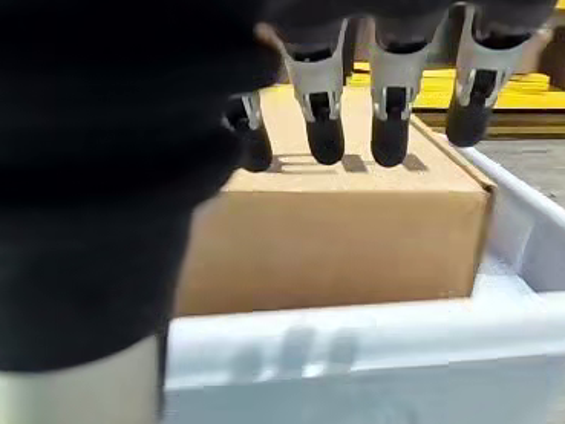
- Which sits further from the lens, the point at [359, 161] or the point at [46, 285]?
1: the point at [359, 161]
2: the point at [46, 285]
- 1
- Distance between the point at [46, 285] and the point at [196, 106] please
1: 2.7 centimeters
2: 5.2 centimeters
- 1
- 30 centimeters: is the point at [343, 178] farther than that from the camera?
1: No
2: Yes
- 1
- How far off is the point at [285, 418] from whoever took this picture?
1: 15.9 centimeters
2: 76.1 centimeters
3: 7.2 centimeters
4: 34.8 centimeters
- 1
